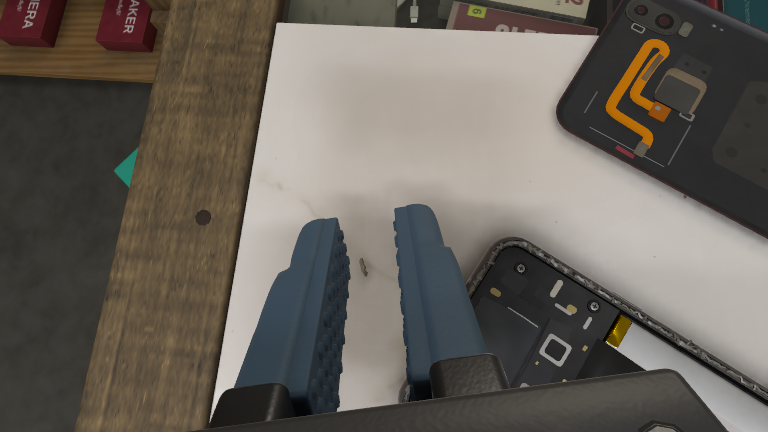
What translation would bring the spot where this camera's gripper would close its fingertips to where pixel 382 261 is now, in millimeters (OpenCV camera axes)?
(3, 10, 38)

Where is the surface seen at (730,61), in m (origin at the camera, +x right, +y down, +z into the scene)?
(0.133, -0.059, 0.163)

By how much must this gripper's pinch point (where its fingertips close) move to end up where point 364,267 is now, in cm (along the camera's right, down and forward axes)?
(-0.4, 1.2, 3.6)

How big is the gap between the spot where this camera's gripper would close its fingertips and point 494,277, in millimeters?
53

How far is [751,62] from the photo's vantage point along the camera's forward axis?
163mm

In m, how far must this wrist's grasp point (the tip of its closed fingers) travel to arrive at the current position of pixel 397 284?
0.041

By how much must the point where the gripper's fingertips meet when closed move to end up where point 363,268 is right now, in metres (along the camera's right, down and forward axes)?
(-0.004, 0.013, 0.036)

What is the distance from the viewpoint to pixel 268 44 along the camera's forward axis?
182mm

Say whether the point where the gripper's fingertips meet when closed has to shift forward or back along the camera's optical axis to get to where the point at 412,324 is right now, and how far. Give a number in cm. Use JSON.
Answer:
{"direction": "back", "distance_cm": 4.8}

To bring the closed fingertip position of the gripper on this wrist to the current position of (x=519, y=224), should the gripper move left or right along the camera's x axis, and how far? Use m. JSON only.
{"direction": "right", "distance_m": 0.054}

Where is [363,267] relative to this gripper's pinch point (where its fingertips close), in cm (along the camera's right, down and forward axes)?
(-0.4, 1.2, 3.6)

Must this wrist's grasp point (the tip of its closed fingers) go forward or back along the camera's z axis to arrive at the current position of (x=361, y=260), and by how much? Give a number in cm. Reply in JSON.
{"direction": "forward", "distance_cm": 3.7}

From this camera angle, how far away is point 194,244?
6.52 inches

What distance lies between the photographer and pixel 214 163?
0.172 meters

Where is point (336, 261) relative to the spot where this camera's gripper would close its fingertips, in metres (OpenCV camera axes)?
(-0.008, 0.005, -0.016)

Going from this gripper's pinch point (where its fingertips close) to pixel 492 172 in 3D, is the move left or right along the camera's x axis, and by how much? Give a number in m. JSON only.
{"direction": "right", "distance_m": 0.045}

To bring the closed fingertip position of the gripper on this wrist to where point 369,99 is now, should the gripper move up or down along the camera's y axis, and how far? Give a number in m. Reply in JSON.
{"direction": "up", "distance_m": 0.054}
